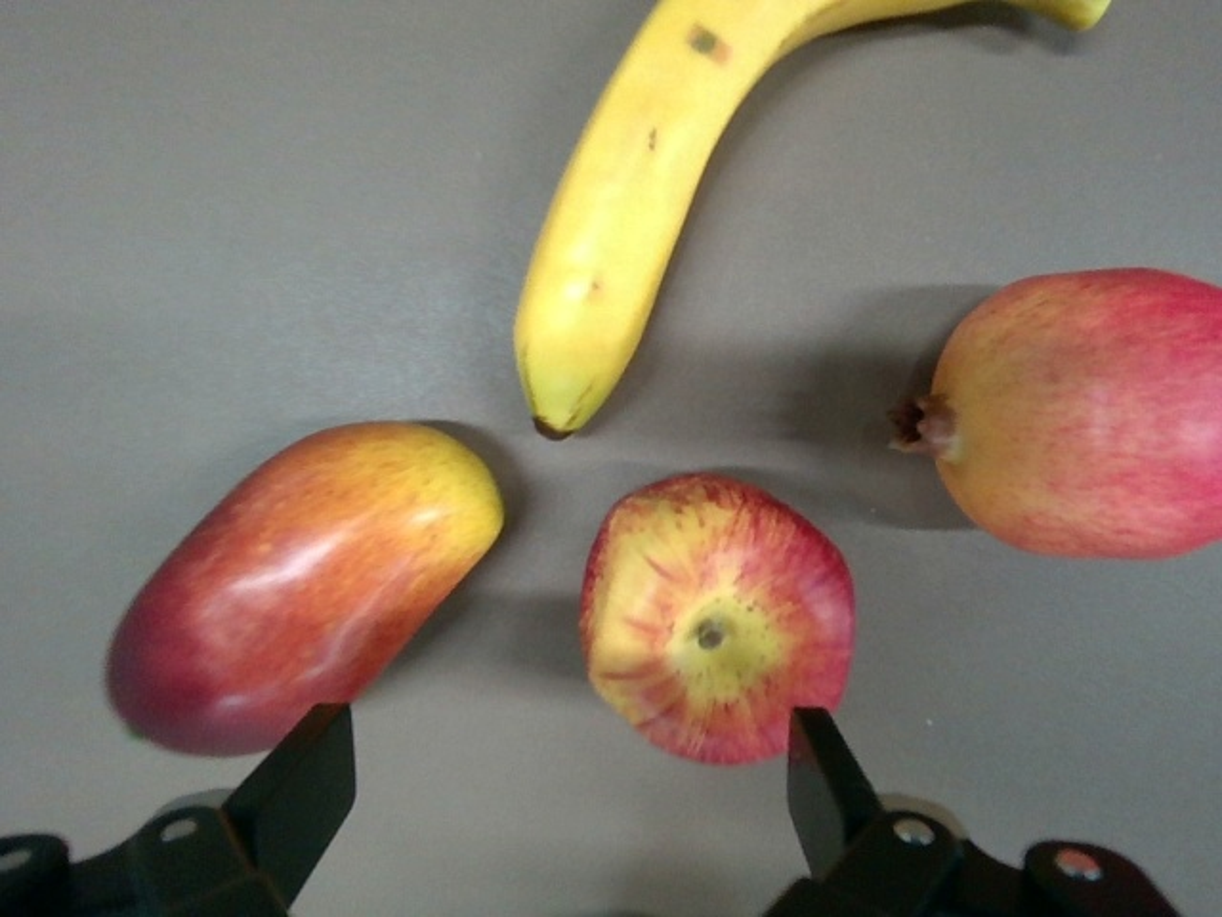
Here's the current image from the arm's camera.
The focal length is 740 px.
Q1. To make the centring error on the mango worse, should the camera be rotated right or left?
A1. right

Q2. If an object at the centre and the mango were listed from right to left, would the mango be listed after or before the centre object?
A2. after

